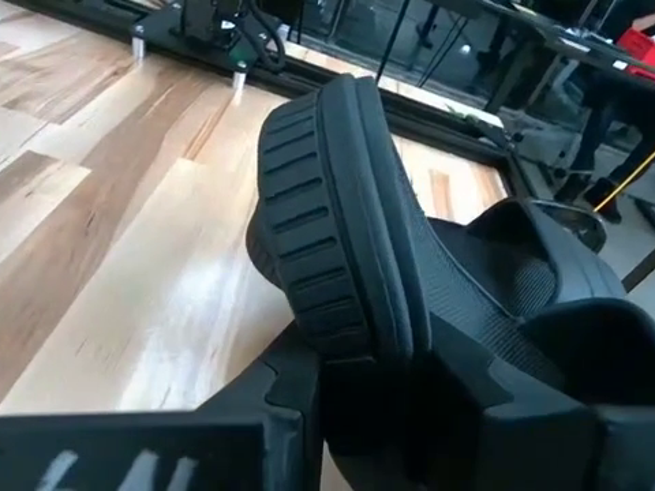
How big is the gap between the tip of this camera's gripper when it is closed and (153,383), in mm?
145

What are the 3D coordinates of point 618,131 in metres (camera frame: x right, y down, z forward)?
(1.931, -0.756, 2.912)

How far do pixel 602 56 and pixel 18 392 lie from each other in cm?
236.6

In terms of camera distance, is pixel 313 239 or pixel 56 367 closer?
pixel 313 239

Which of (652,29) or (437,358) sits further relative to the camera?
(652,29)

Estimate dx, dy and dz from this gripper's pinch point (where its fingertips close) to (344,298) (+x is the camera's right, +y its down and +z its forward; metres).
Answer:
(-0.007, -0.010, -0.030)

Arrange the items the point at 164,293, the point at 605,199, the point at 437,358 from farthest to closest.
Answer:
the point at 605,199, the point at 164,293, the point at 437,358

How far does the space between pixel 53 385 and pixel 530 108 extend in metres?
3.807

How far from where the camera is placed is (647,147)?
8.597ft

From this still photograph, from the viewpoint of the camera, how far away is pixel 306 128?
0.276ft

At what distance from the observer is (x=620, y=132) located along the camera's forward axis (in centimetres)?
294.3

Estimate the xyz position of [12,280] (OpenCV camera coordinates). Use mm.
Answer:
(-162, 18, 226)

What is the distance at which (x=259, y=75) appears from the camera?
476 mm

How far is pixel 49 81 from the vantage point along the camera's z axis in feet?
1.213

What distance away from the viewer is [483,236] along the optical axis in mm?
247

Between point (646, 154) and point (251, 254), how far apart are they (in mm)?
3142

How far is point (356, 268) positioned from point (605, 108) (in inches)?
123.41

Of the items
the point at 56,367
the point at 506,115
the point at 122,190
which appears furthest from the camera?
the point at 506,115

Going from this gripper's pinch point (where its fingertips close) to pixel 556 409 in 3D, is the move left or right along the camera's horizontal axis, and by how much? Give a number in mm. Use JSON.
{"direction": "right", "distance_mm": 20}

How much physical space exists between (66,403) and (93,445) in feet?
0.622

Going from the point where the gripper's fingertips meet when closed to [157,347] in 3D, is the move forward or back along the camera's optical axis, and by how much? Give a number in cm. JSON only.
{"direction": "forward", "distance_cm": 11.5}

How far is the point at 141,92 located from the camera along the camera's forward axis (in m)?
0.404

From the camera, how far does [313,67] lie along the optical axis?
0.534 m

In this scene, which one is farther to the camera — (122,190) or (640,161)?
(640,161)

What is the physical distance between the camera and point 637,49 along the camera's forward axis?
194.7 centimetres

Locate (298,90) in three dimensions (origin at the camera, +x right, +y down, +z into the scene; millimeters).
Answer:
(-32, -170, 486)

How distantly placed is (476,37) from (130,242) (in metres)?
3.523
